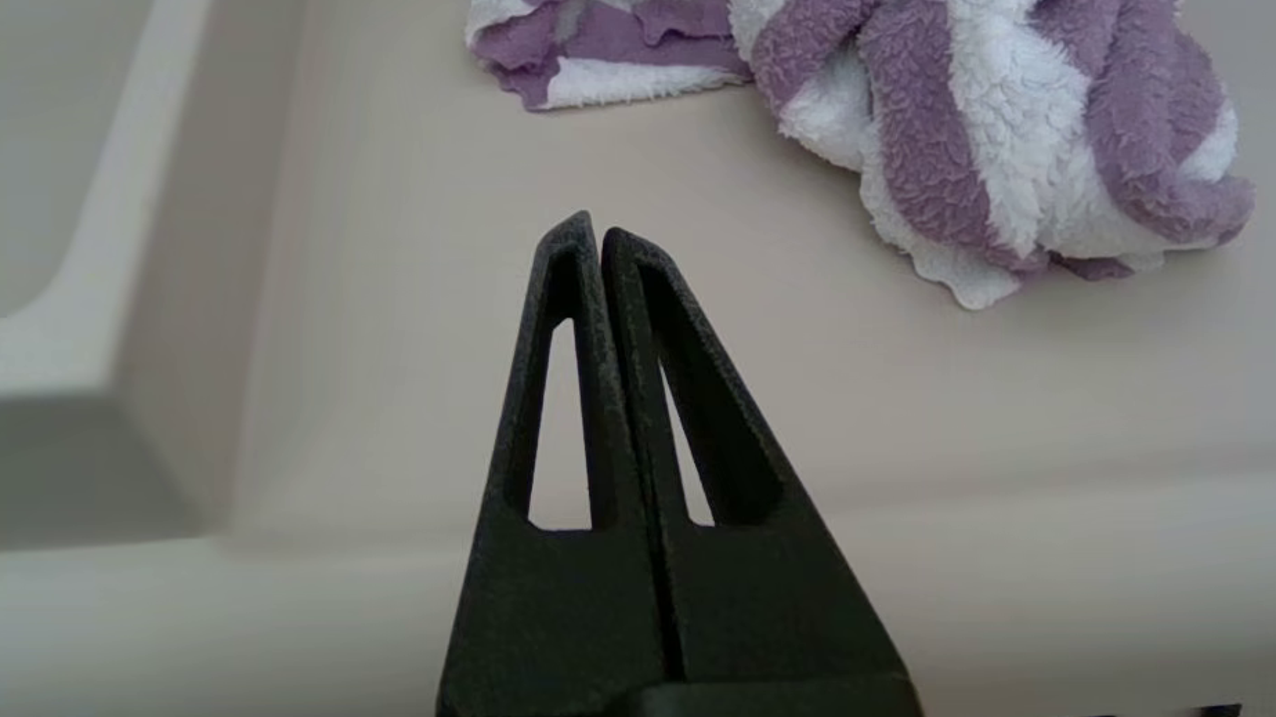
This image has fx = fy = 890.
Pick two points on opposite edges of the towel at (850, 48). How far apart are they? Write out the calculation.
Real size ≈ 19.1 cm
Opposite edges: (473, 54), (1199, 44)
Size in the image = √((1199 - 473)² + (54 - 44)²) = 726 px
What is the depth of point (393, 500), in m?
0.201
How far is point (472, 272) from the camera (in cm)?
24.2
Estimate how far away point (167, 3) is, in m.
0.230
